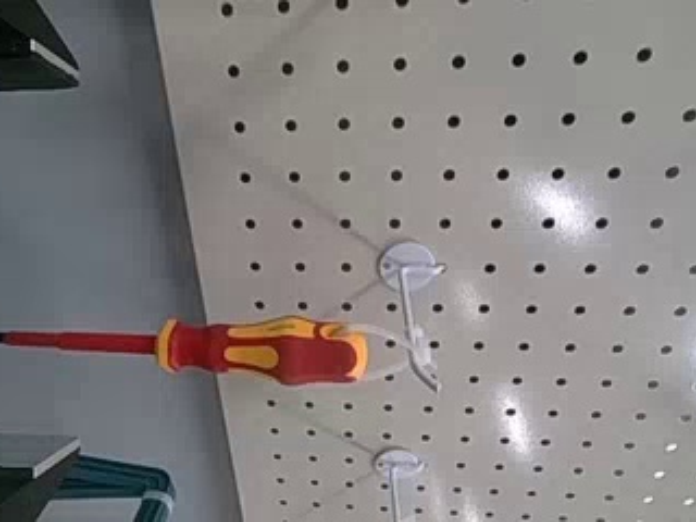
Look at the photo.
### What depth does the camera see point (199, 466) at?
17.0 inches

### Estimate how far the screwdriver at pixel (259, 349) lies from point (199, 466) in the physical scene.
11.2 inches

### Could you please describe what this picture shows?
A red and yellow screwdriver hangs by a loop from a white hook on a light-coloured pegboard, with another white hook partly visible below it.

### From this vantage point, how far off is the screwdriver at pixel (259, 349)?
8.4 inches

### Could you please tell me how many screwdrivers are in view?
There is one screwdriver in view.

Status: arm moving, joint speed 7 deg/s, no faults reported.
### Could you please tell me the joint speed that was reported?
The reported joint speed is 7 deg/s.

